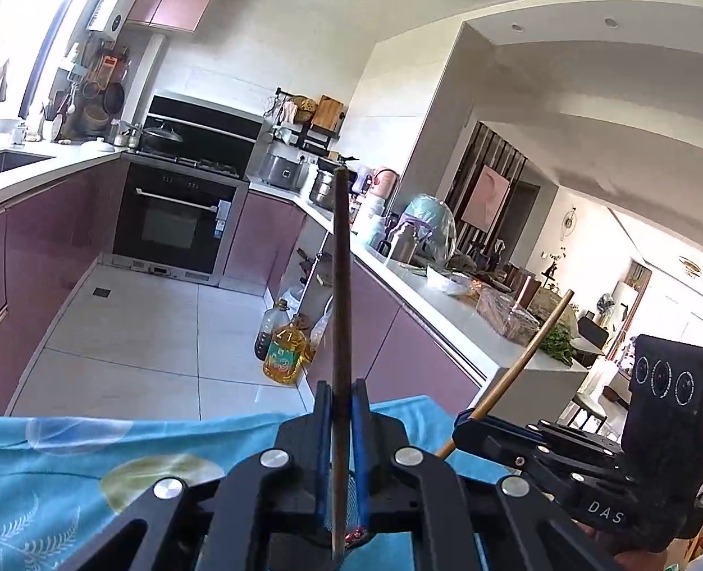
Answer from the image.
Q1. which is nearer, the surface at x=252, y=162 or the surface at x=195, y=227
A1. The surface at x=195, y=227

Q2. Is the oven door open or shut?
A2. It is shut.

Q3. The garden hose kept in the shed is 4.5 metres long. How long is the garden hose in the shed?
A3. The garden hose is 4.5 metres long.

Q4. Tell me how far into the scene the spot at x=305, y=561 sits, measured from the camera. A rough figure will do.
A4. 0.2 m

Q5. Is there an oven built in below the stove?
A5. Yes, there is an oven below the stove.

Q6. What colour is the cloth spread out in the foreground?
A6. The cloth is blue.

